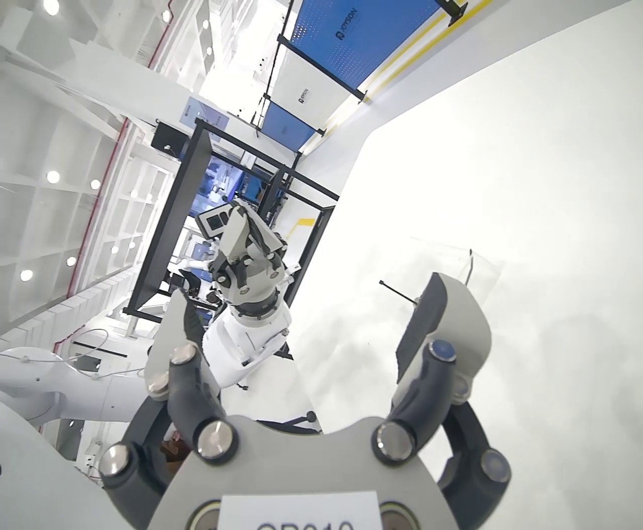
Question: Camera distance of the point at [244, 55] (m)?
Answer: About 4.44 m

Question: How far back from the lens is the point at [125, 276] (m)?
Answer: About 4.98 m

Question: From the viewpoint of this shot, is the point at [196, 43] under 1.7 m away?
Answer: Nope

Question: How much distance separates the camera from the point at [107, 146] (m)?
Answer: About 3.76 m

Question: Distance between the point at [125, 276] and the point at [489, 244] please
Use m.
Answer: About 6.22 m

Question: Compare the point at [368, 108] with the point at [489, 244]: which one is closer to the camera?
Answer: The point at [489, 244]

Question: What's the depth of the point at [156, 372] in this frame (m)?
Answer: About 0.08 m

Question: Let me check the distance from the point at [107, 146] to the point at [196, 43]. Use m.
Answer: About 2.47 m

